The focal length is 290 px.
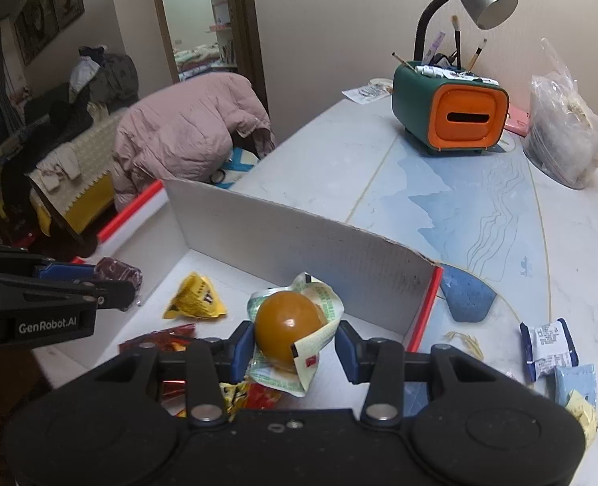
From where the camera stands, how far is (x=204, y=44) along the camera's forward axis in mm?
3335

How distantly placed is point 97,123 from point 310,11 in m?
1.32

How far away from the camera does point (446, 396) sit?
57 mm

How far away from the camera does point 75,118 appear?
1264mm

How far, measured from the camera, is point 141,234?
0.28 m

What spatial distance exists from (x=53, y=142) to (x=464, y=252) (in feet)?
6.11

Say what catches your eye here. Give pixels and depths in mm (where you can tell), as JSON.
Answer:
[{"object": "brown cake", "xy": [118, 274]}, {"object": "packaged brown egg", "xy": [287, 330], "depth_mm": 128}, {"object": "yellow packet", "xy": [194, 299], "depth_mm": 272}, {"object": "plastic bag", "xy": [567, 133]}, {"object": "lamp", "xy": [481, 4]}]

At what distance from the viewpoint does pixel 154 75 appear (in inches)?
61.70

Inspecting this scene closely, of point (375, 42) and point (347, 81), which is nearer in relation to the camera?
point (375, 42)

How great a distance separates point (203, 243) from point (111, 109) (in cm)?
167.5

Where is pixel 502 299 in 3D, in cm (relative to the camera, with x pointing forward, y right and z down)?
(27.8, 23.3, 6.1)

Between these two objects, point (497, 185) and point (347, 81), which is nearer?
point (497, 185)

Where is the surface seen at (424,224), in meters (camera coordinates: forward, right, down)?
(0.368, 0.165, -0.026)

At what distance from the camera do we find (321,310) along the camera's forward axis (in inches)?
5.66

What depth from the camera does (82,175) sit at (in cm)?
128.2

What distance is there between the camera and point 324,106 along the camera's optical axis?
106.7cm

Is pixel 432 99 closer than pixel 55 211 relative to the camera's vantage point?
Yes

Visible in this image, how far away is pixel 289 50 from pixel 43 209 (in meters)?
1.49
